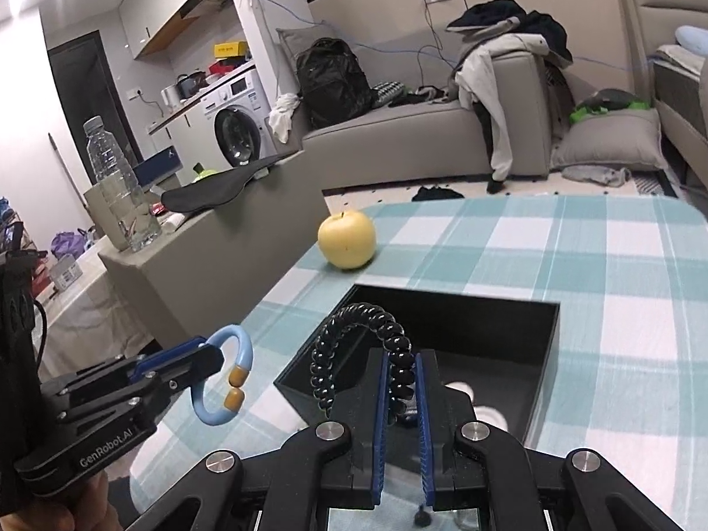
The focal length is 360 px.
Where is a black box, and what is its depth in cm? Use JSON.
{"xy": [497, 345], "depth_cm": 27.8}
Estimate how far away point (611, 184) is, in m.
1.169
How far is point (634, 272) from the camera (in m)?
0.324
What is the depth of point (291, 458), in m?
0.068
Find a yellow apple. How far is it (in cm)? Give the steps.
Position in the image: (345, 235)
Endpoints: (317, 240), (376, 240)
Apparent size = 376 - 317 = 59 px
Physical size ≈ 7.5 cm
Depth = focal length × physical size / apparent size = 360 × 7.5 / 59 = 45.8 cm
